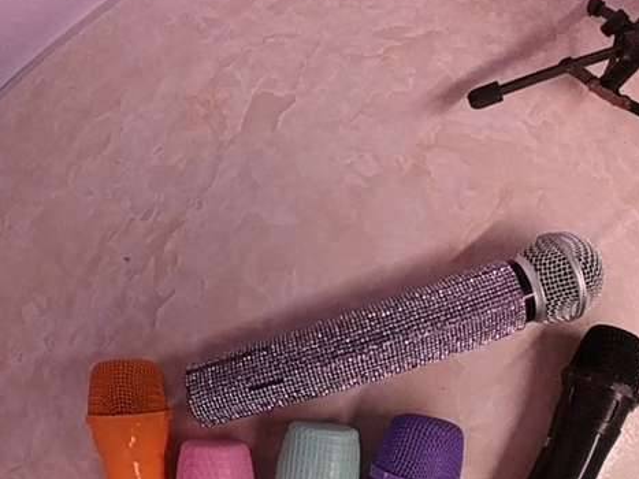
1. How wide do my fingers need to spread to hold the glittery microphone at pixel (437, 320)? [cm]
The glittery microphone at pixel (437, 320) measures 3.7 cm across.
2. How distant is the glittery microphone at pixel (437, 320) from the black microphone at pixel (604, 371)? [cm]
The actual distance between the black microphone at pixel (604, 371) and the glittery microphone at pixel (437, 320) is close to 9.6 cm.
